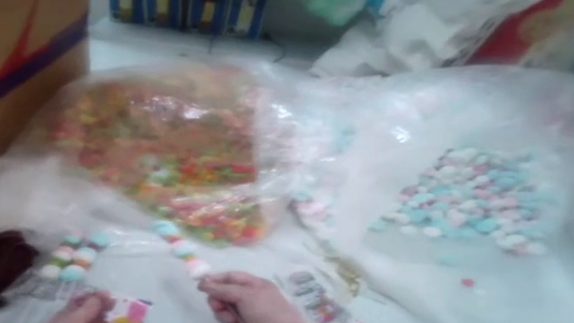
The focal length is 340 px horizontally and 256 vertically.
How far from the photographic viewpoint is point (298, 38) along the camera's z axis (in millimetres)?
1350

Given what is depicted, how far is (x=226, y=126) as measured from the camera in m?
0.711

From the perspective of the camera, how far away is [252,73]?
2.563ft

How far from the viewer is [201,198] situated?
53.5cm

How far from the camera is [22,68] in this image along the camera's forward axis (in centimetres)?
50.6

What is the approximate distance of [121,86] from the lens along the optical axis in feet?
2.170

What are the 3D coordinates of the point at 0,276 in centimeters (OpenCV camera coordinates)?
(-34.6, 18.1, 32.5)

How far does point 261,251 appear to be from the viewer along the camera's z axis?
0.507 m

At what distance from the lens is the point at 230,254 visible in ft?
1.595

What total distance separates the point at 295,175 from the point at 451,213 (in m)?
0.318

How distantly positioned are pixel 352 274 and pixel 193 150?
1.346 feet

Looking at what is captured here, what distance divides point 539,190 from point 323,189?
420 mm

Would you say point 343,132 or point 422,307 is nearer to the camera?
point 422,307

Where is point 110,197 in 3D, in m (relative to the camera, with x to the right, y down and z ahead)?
(-0.267, 0.070, 0.475)

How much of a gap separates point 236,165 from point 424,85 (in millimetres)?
383

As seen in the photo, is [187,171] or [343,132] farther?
[343,132]

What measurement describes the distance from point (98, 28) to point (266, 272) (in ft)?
4.118

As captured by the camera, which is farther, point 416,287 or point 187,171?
point 187,171

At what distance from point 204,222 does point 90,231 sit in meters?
0.172

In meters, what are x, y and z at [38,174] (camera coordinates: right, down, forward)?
(-0.366, 0.018, 0.441)

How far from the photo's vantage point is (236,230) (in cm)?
51.1
